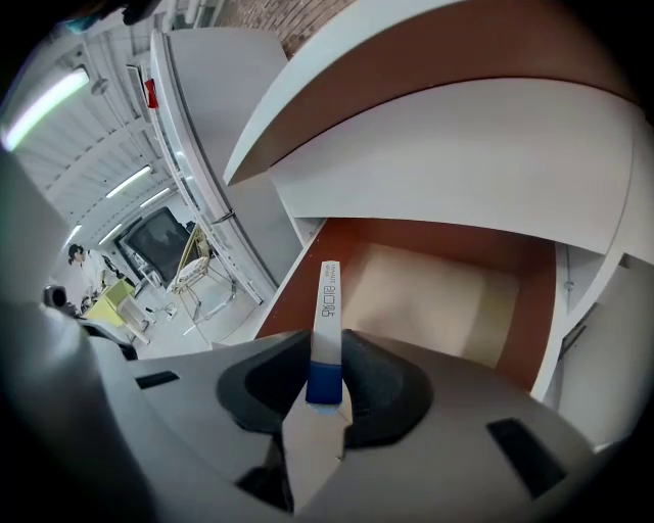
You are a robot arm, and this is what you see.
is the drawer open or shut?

The drawer is open.

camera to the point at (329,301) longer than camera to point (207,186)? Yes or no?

no

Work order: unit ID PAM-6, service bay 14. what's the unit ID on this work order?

The unit ID is PAM-6.

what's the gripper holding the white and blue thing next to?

It's holding it next to a drawer with reddish-brown sides.

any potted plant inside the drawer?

No, there's no potted plant in the drawer.

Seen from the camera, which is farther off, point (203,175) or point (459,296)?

point (203,175)

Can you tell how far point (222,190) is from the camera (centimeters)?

39.4 centimetres

